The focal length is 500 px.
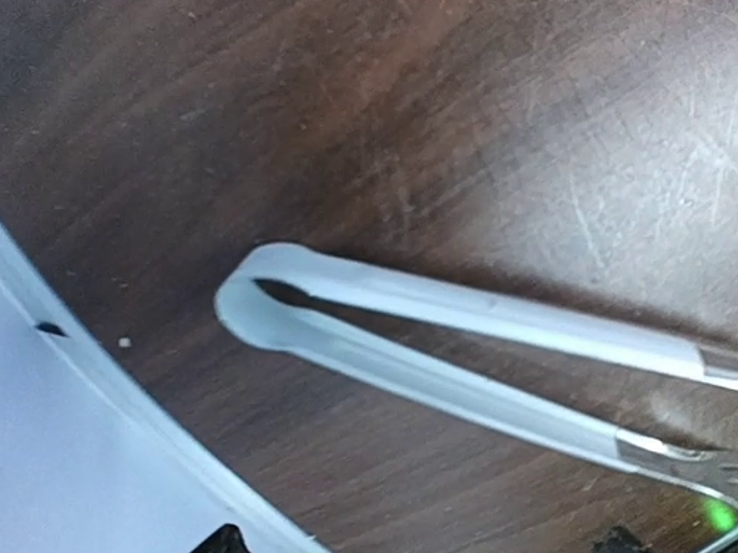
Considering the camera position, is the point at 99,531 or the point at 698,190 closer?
the point at 698,190

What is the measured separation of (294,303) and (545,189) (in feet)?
0.250

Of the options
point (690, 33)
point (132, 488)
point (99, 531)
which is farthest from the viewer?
point (132, 488)

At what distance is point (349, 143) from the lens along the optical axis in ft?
0.410

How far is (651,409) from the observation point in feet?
0.498

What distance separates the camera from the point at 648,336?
0.416 feet

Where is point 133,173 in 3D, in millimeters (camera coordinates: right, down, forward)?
(-67, -30, 130)

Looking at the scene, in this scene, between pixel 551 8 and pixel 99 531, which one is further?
pixel 99 531

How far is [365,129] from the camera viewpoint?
0.123 metres

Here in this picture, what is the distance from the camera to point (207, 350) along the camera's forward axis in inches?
5.85

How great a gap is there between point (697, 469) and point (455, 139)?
16.4cm

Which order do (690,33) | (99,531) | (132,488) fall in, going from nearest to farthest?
(690,33) < (99,531) < (132,488)

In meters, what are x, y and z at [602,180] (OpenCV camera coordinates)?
(0.064, -0.027, 0.125)

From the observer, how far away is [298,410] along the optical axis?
15.5 cm

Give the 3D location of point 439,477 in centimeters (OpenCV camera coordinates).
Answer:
(2.4, 7.1, 16.4)

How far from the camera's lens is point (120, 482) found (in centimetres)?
16.9

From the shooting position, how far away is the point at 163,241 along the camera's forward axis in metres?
0.136

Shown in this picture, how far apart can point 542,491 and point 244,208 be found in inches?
5.67

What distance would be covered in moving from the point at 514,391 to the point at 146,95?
0.460ft

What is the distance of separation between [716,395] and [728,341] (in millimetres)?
24

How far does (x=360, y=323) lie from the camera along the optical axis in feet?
0.467

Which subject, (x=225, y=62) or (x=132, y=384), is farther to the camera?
(x=132, y=384)

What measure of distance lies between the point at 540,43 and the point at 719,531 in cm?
23.6
